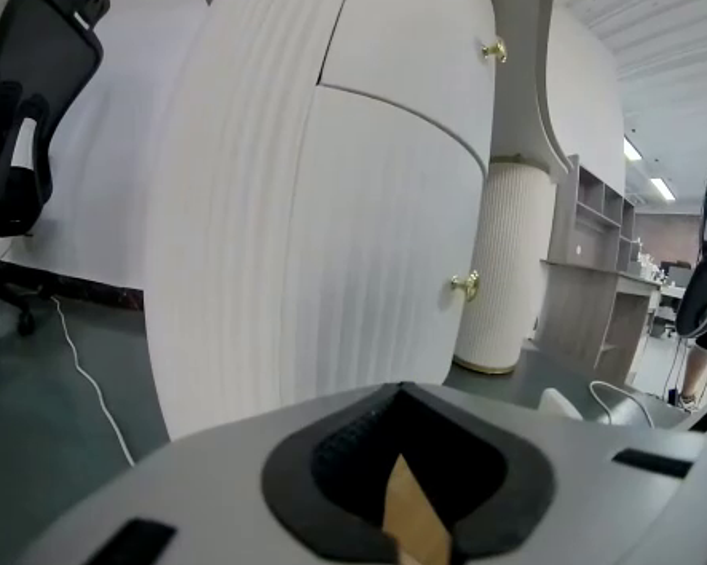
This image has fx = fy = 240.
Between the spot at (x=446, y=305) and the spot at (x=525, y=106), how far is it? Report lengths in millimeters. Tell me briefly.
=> Approximately 489 millimeters.
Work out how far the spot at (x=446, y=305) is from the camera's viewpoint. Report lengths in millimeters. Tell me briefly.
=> Close to 180 millimeters.
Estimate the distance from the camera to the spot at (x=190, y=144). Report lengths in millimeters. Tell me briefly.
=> Maybe 123 millimeters.
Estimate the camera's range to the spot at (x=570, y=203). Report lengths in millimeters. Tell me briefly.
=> I'd say 844 millimeters.
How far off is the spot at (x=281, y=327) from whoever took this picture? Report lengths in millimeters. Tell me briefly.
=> 134 millimeters or so.
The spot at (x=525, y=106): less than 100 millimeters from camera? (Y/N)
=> N
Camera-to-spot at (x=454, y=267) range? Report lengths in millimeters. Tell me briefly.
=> The depth is 174 millimeters.
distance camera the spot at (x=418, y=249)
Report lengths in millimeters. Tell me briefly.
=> I'd say 150 millimeters.
